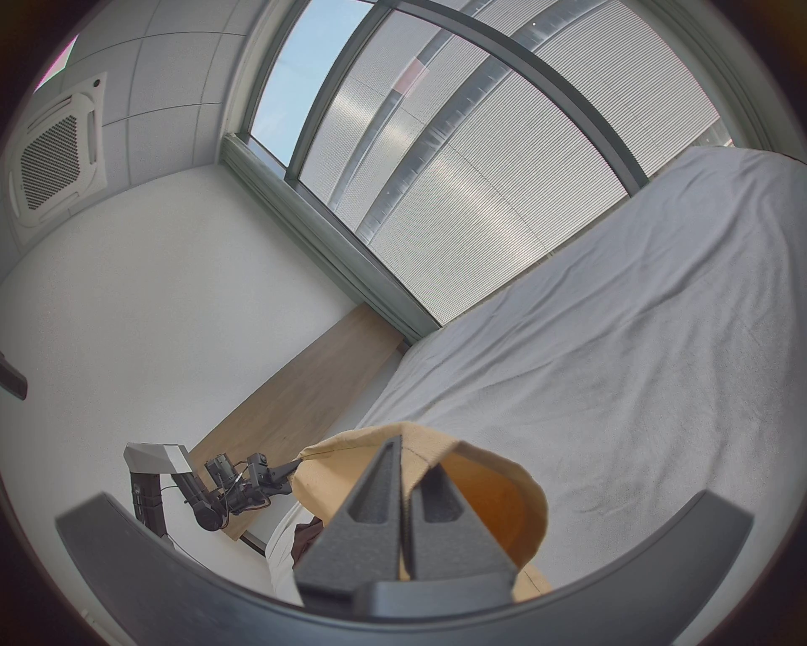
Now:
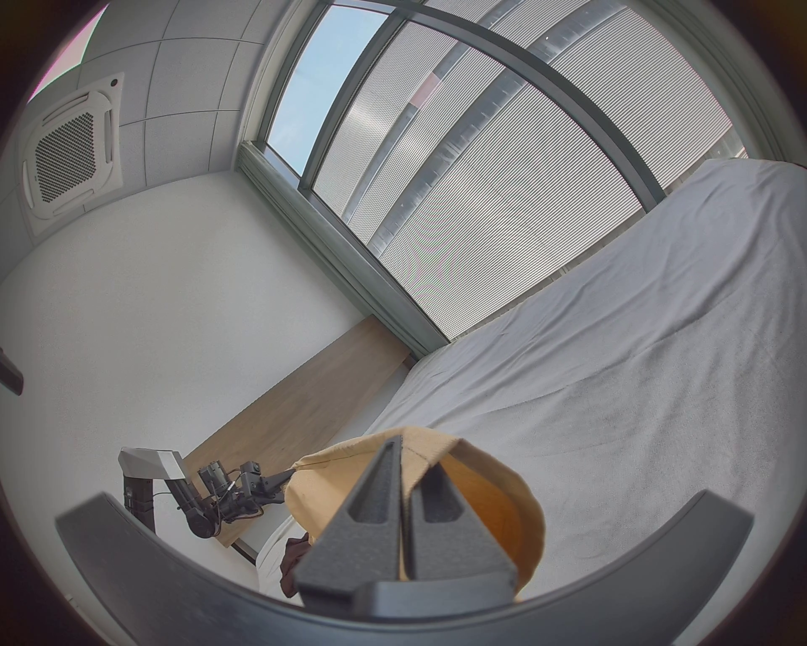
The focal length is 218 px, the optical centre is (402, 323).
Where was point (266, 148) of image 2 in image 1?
[250, 139]
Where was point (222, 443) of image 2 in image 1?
[224, 437]
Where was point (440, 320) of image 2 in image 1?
[432, 305]
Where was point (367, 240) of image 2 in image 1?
[355, 228]
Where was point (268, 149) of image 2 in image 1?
[252, 140]
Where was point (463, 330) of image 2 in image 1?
[455, 315]
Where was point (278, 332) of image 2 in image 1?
[271, 324]
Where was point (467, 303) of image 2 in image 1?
[457, 287]
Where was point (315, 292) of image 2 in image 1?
[306, 283]
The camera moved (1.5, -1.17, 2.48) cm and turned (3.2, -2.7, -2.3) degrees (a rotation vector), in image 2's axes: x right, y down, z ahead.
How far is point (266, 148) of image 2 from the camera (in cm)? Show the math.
Same point in image 1: (250, 139)
Lens distortion: too large to triangulate
Depth by eye ≈ 149.8 cm
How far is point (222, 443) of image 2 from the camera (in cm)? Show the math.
Same point in image 1: (224, 437)
Lens distortion: too large to triangulate
Depth by eye ≈ 70.4 cm
